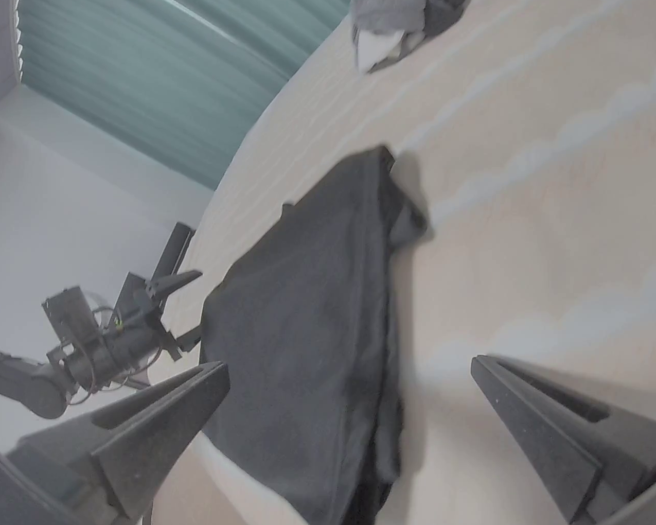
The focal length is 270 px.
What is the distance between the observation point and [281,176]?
0.409 m

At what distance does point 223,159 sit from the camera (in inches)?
88.20

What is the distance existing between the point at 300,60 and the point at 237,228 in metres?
1.424

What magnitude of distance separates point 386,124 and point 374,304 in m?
0.167

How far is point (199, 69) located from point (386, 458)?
2.119 metres

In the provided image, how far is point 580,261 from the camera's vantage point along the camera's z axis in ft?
0.232

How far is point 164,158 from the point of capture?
2267mm

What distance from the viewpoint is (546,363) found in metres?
0.070

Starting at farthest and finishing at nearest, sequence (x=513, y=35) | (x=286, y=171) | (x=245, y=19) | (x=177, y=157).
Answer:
(x=177, y=157) → (x=245, y=19) → (x=286, y=171) → (x=513, y=35)

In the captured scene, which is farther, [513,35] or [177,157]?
[177,157]

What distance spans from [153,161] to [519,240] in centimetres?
303.5

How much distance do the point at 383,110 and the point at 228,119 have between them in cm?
202.9

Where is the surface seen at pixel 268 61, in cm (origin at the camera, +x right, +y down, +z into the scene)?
(-39.1, -123.5, 136.9)

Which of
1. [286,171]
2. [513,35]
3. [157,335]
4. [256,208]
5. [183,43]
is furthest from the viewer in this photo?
[183,43]

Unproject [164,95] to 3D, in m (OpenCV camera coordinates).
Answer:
(-1.292, -1.243, 1.638)

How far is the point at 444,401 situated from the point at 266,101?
200.7 centimetres

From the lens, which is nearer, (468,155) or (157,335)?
(468,155)

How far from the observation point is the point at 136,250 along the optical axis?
7.383 feet

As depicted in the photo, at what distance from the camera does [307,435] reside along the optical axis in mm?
134

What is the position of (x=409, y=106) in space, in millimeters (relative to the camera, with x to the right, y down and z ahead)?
(68, -130, 194)

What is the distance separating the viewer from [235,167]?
1.083 m

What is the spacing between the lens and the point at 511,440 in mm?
69

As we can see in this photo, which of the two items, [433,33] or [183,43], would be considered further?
[183,43]
